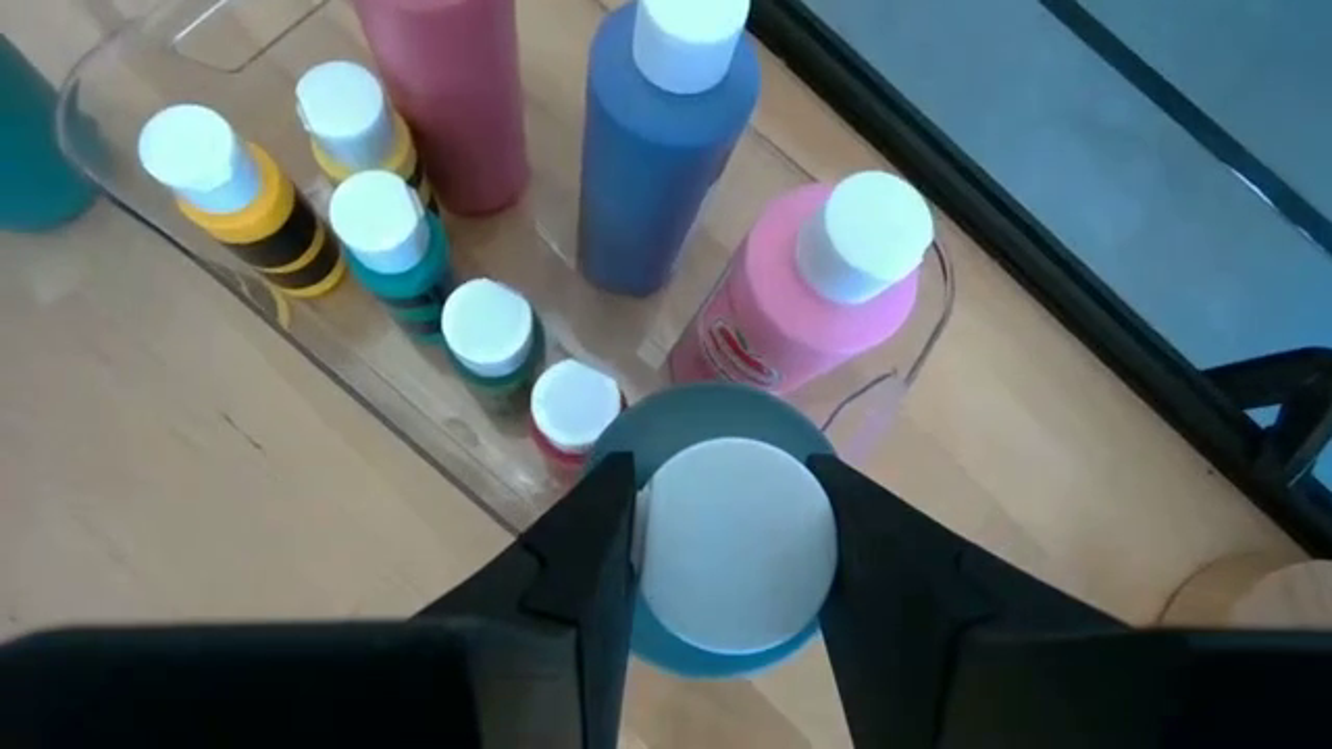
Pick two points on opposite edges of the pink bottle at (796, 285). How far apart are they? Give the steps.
Physical size ≈ 4.6 cm
Edges: (739, 248), (880, 340)
Apparent size = √((880 - 739)² + (340 - 248)²) = 168 px
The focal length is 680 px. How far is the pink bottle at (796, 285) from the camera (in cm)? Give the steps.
Distance from the camera = focal length × physical size / apparent size = 680 × 4.6 / 168 = 18.6 cm
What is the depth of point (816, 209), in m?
0.166
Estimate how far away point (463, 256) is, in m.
0.313
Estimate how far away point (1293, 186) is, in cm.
148.5
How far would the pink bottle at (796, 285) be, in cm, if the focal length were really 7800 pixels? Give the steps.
Distance from the camera = focal length × physical size / apparent size = 7800 × 4.6 / 168 = 213.6 cm
